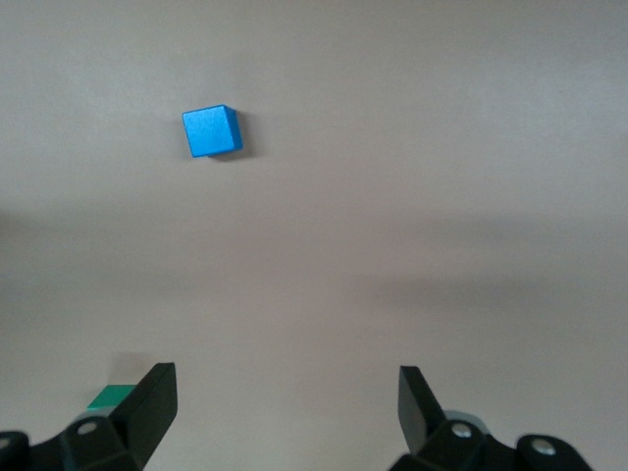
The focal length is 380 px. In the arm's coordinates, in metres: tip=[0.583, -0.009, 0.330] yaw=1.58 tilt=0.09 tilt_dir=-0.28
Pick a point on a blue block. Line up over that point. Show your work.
Blue block: pixel (212, 130)
Where the gripper would land: (312, 231)
Error right in the picture: about -0.106 m
Error up in the picture: about 0.124 m
Picture right, in the arm's axes = (cos(yaw), sin(yaw)) = (cos(1.58), sin(1.58)) = (-0.009, 1.000)
Picture up, in the arm's axes = (-sin(yaw), cos(yaw)) = (-1.000, -0.009)
Move = error right * picture right + error up * picture up = -0.106 * (-0.009, 1.000) + 0.124 * (-1.000, -0.009) = (-0.123, -0.107) m
New position = tip + move = (0.583, -0.009) + (-0.123, -0.107) = (0.460, -0.116) m
Distance to move = sqrt((-0.123)^2 + (-0.107)^2) = 0.163 m
Already lined up (within 0.02 m)? 0.163 >= 0.02, so no
